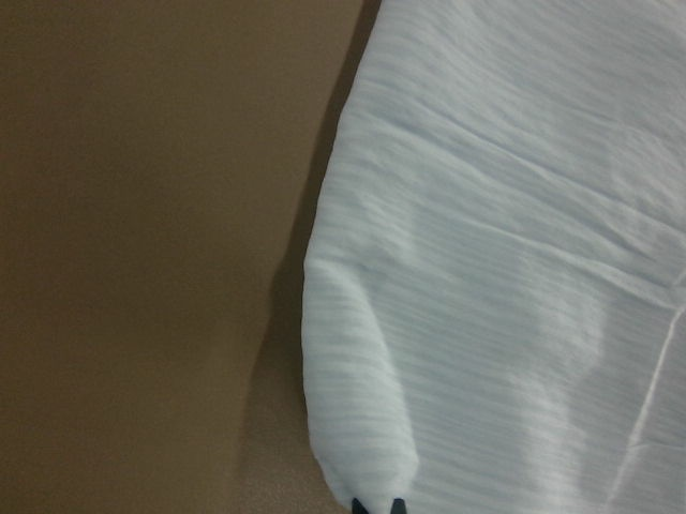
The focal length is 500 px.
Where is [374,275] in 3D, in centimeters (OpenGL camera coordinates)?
(1.1, -0.6, -17.9)

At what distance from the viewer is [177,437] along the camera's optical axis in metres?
0.168

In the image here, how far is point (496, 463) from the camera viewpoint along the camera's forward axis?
0.195 m

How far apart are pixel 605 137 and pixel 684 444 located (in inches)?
5.53

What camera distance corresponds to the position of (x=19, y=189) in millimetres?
154

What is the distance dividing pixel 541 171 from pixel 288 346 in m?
0.118

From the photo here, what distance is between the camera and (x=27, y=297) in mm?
156

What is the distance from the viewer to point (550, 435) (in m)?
0.201

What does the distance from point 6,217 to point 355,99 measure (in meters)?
0.119

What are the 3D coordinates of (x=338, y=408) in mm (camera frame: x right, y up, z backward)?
(-2, -46, -153)

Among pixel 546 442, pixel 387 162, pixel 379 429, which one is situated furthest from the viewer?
pixel 546 442

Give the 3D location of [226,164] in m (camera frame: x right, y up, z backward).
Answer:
(-0.039, 0.032, -0.168)

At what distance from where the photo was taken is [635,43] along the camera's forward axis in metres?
0.201

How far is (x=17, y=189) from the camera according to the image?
153 millimetres

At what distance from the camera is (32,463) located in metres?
0.158

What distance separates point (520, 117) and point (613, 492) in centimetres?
16.2

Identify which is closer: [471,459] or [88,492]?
[88,492]

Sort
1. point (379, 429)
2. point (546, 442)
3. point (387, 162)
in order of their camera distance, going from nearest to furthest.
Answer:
point (379, 429)
point (387, 162)
point (546, 442)

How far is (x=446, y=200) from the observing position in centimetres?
18.5

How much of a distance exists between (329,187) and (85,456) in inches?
4.73

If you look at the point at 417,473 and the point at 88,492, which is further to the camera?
the point at 417,473

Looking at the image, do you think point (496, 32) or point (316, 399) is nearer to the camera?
point (316, 399)

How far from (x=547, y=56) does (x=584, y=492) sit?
0.582 ft
